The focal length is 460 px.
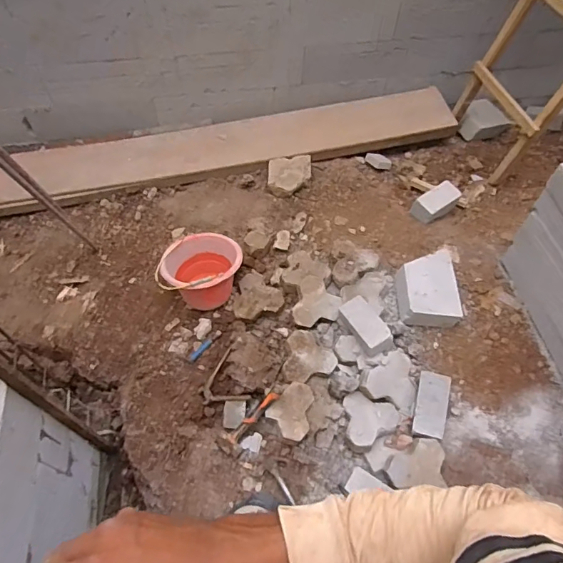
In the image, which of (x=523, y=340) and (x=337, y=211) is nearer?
(x=523, y=340)

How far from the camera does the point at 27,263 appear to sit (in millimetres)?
1998

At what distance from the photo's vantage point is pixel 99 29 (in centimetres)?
194.0

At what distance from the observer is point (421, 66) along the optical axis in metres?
2.317

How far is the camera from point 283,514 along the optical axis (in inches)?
14.41

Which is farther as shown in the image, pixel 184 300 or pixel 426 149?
pixel 426 149

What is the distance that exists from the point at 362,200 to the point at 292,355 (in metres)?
0.837

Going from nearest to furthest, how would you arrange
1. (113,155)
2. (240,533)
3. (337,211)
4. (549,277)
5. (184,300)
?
(240,533)
(549,277)
(184,300)
(337,211)
(113,155)

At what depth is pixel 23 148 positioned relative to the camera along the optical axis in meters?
2.271

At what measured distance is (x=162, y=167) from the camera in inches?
88.03

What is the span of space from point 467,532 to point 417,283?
53.31 inches

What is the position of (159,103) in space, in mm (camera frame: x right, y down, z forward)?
(-582, -854, 2223)

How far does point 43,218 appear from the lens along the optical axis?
2.111m

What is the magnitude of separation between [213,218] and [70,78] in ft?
2.942

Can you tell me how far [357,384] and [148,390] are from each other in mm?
747

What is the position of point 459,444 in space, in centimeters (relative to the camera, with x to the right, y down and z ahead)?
(57.2, 52.3, 146.5)

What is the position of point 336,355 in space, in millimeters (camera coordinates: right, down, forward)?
(196, 263, 1625)

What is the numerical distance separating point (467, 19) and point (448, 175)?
0.720 meters

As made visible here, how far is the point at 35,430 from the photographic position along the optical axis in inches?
46.22

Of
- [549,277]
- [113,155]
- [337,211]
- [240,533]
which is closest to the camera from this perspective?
[240,533]

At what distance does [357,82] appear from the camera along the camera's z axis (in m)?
2.341

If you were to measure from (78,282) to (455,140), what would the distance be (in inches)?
76.66
